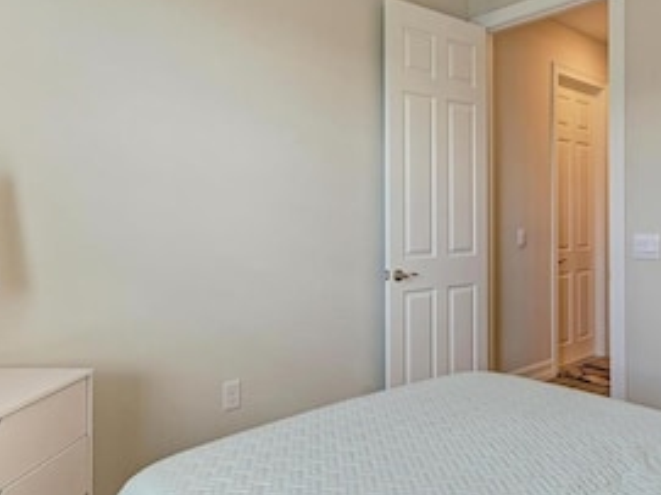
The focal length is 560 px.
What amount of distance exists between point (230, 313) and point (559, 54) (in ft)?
10.6

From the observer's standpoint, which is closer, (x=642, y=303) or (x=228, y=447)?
(x=228, y=447)

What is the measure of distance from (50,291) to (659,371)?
259 centimetres

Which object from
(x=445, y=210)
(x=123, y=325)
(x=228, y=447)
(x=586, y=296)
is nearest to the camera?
(x=228, y=447)

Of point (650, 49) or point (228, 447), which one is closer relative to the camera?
point (228, 447)

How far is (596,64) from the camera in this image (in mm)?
4385

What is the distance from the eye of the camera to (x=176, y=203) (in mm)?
2304

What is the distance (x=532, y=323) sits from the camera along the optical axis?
3885mm

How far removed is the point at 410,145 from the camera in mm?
2927

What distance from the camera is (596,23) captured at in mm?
4006

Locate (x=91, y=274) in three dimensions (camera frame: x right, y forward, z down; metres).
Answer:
(-0.85, 2.11, 0.08)

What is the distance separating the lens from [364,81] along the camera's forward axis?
2.88 metres

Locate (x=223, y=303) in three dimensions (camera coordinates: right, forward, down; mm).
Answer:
(-440, 2456, 225)

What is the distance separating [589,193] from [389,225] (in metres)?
2.50

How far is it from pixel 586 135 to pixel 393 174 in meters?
2.46

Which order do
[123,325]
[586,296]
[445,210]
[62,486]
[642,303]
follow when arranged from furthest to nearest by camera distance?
[586,296] > [445,210] > [642,303] > [123,325] > [62,486]

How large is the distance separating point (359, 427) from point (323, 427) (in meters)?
0.09

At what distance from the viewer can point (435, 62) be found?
3.02 metres

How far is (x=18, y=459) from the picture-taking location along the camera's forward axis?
1539 mm

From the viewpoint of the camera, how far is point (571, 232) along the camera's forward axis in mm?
4321

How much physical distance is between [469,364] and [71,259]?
2132 millimetres

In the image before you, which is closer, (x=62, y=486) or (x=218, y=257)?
(x=62, y=486)

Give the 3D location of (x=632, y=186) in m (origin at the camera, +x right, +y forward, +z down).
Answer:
(1.48, 2.61, -0.31)
